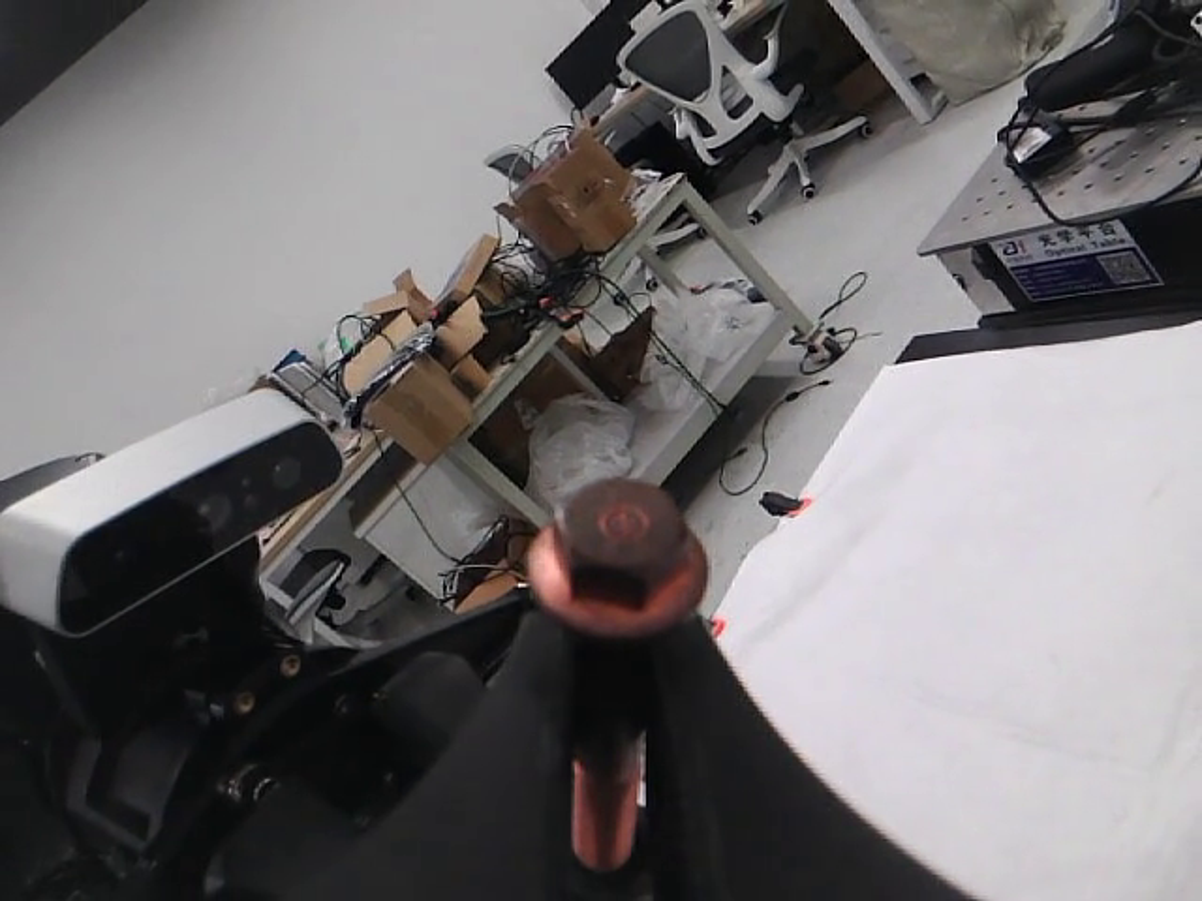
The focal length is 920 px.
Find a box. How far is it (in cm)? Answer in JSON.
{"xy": [423, 412], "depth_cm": 231.7}
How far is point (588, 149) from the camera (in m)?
2.635
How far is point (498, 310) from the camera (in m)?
2.537
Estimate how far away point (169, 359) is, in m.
3.912
